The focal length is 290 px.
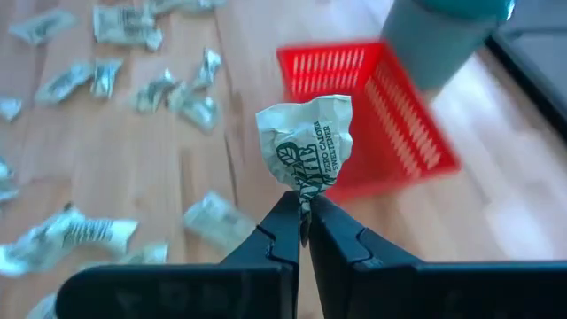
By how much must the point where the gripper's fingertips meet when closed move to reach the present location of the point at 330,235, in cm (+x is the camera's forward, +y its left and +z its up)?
(-3.4, -0.2, -0.2)

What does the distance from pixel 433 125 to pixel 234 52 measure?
227mm

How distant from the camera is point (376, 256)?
0.062 m

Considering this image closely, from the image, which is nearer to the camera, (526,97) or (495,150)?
(495,150)

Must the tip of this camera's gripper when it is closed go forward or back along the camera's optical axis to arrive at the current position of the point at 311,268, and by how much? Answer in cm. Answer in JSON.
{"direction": "forward", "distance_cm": 11.6}

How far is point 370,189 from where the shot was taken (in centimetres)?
20.9

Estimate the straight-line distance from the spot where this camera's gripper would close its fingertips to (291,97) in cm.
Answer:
15.4

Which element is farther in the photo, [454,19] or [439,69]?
[439,69]

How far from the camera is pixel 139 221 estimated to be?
0.756 feet

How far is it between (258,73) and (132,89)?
0.434ft

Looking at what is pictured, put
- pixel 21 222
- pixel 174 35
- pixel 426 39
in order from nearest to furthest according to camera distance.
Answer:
pixel 21 222 < pixel 426 39 < pixel 174 35

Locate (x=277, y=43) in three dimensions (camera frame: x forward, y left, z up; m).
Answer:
(0.351, 0.005, 0.139)

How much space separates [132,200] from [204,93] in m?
0.128

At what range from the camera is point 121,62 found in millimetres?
310

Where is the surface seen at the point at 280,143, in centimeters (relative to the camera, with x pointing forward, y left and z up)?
(9.6, 0.1, 0.5)

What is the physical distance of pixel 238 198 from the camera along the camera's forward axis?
248mm

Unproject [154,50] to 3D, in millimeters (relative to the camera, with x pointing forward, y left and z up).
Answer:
(326, 145, 123)

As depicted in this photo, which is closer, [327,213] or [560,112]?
[327,213]

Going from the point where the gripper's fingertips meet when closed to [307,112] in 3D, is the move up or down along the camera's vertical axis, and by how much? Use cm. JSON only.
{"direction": "up", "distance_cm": 3.4}

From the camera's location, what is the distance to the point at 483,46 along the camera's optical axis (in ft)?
1.265

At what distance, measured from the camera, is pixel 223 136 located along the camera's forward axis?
0.278 m

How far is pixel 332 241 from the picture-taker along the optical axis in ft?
0.242

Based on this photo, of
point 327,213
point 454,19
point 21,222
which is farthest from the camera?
point 454,19

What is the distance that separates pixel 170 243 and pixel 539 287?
0.228m

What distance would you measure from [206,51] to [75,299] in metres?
0.332

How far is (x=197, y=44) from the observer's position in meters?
0.337

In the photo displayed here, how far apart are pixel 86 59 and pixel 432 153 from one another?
14.14 inches
